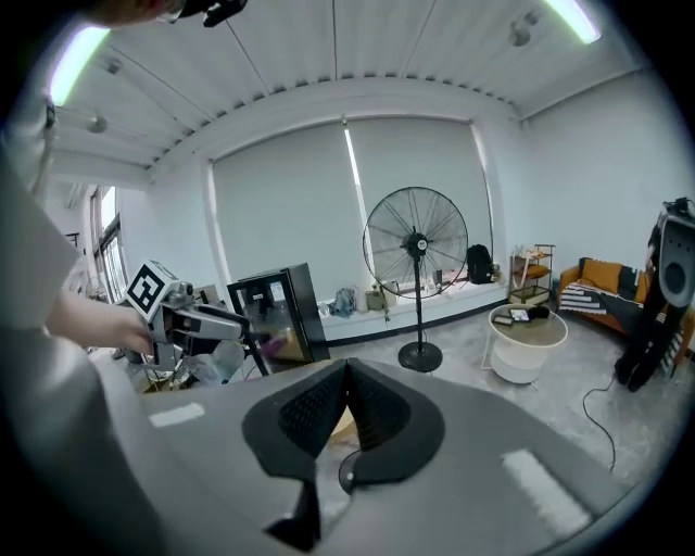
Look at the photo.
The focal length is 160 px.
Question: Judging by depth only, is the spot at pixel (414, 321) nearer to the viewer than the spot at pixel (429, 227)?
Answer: no

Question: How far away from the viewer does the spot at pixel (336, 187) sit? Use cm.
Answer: 164

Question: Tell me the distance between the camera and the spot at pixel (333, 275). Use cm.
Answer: 188

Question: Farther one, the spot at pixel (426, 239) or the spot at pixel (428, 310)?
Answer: spot at pixel (428, 310)

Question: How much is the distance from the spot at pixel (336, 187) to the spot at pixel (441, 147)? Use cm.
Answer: 140

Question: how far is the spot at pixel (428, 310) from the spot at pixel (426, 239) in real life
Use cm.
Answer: 100

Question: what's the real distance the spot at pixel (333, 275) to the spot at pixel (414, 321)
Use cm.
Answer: 107

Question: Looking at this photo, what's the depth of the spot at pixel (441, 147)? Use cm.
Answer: 150

